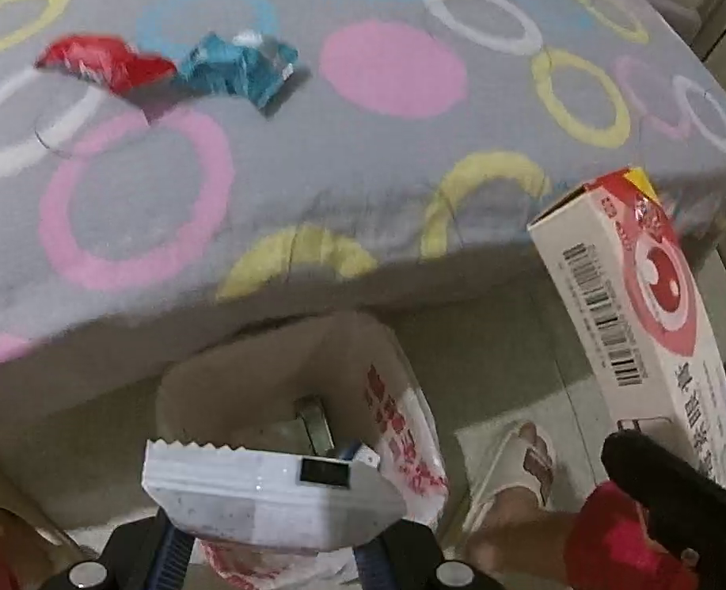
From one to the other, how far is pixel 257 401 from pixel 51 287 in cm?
39.0

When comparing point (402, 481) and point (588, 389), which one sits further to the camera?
point (588, 389)

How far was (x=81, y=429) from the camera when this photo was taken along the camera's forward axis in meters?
0.554

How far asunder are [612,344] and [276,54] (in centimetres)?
21.7

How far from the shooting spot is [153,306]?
0.208 metres

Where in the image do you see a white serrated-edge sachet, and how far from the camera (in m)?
[268, 501], 0.079 m

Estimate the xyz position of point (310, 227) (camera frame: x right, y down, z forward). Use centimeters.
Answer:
(-2.5, -3.4, 24.2)

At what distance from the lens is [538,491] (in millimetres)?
566

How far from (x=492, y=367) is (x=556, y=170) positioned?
48.1cm

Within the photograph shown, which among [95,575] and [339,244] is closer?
[95,575]

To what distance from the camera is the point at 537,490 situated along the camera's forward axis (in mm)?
568

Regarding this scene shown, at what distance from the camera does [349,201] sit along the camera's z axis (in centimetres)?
24.8

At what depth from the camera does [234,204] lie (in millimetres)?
229

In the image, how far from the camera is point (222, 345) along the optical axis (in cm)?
41.5

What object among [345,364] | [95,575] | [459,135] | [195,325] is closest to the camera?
[95,575]

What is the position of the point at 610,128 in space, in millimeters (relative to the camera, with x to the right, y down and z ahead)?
(194, -131, 326)

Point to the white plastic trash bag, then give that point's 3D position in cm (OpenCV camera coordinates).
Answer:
(402,429), at (4.1, 13.1, 46.8)

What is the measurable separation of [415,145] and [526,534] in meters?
0.429

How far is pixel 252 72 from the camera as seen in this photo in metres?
0.232
